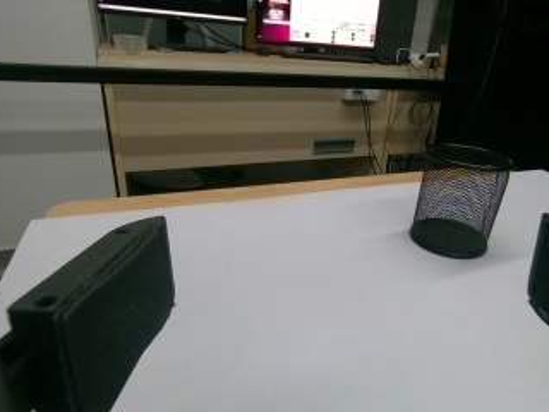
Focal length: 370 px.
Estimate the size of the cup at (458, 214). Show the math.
Real size: about 12.2 cm
Edges: (450, 257), (472, 146)
Size in the image = sqrt((472 - 450)^2 + (257 - 146)^2) = 113 px
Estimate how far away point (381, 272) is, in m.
0.342
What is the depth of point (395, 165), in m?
1.906
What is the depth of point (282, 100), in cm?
150.7
